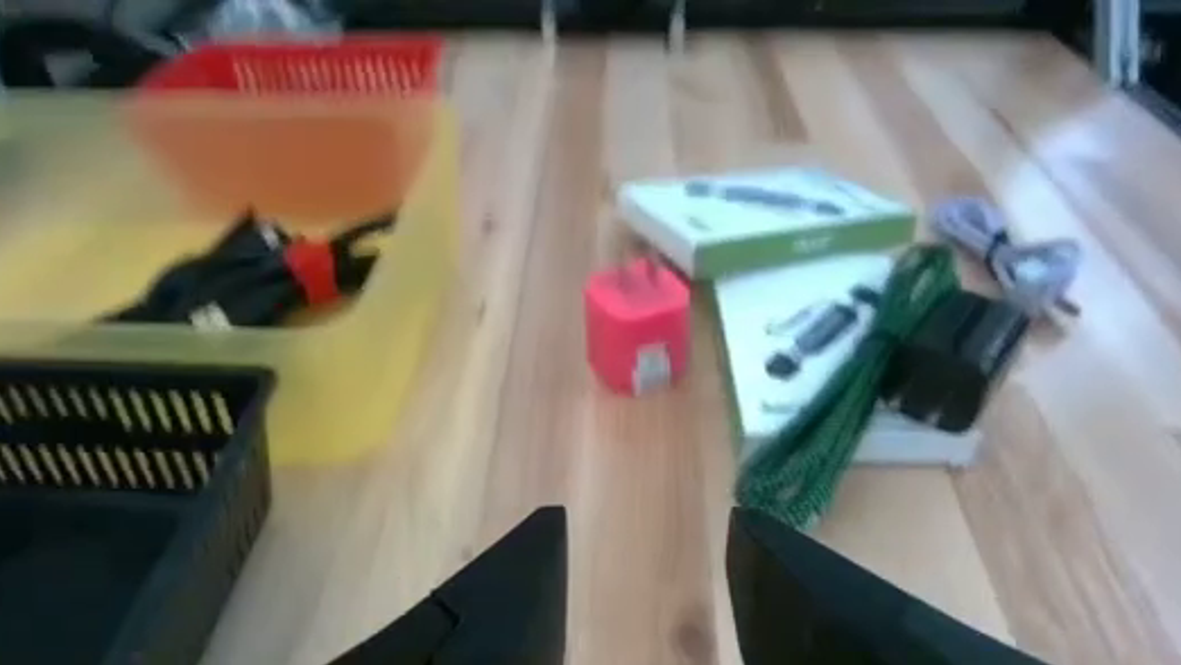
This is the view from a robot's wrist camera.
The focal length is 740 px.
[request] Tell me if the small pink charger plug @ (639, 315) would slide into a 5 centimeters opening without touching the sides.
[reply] Yes
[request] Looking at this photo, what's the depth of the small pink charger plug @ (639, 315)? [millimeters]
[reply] Approximately 271 millimeters
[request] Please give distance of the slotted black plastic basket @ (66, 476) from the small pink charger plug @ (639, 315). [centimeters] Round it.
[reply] Approximately 21 centimeters
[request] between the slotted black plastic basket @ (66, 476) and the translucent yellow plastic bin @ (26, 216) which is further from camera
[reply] The translucent yellow plastic bin
